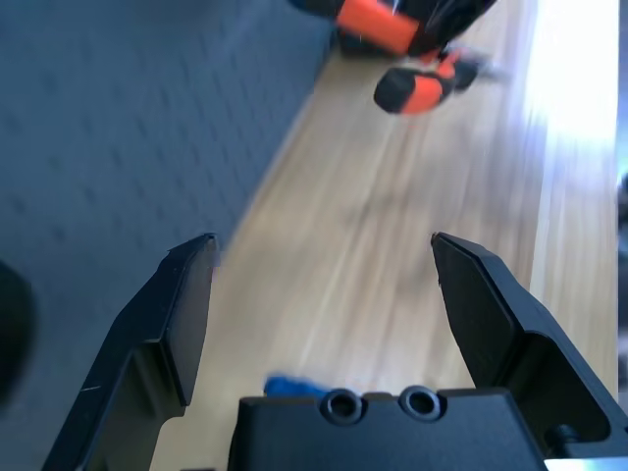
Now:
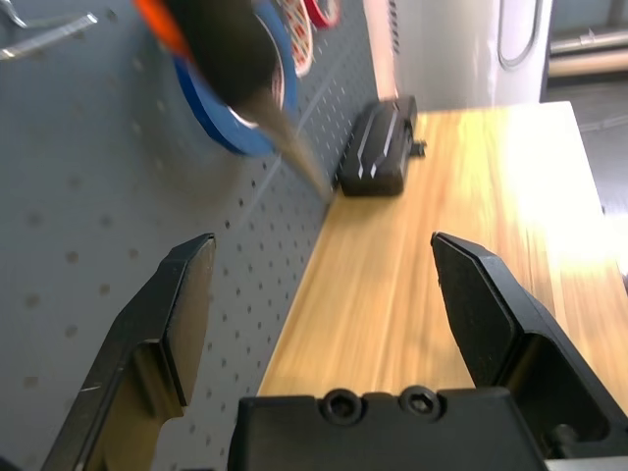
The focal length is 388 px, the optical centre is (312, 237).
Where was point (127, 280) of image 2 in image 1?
[85, 84]
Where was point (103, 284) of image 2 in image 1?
[56, 80]
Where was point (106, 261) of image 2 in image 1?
[57, 54]
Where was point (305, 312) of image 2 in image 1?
[290, 172]
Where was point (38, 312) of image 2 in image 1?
out of view
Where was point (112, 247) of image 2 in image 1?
[63, 38]
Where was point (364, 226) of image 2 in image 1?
[360, 89]
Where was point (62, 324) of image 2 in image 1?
[8, 114]
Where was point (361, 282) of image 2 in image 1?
[350, 146]
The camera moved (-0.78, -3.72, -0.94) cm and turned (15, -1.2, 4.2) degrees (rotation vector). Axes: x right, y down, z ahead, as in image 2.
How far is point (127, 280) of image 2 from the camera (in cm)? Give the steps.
Match in image 1: (85, 84)
Lens distortion: small
Without the rotation = (85, 84) rotated by (-15, 1.2, -4.2) degrees = (102, 209)
Parallax in y = 209 - 280 = -71 px
Pixels from centre = 209 - 237 = -28 px
Depth = (focal length * move down - pixels from centre * move ahead) / parallax = (388 * (-3.72) - (-28) * (-0.94)) / (-71) = (-1443.36 - 26.32) / (-71) = -1469.68 / (-71) = 20.7 cm
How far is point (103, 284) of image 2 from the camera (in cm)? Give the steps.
Match in image 1: (56, 80)
Lens distortion: small
Without the rotation = (56, 80) rotated by (-15, 1.2, -4.2) degrees = (76, 207)
Parallax in y = 207 - 284 = -77 px
Pixels from centre = 207 - 237 = -30 px
Depth = (focal length * move down - pixels from centre * move ahead) / parallax = (388 * (-3.72) - (-30) * (-0.94)) / (-77) = (-1443.36 - 28.2) / (-77) = -1471.56 / (-77) = 19.1 cm
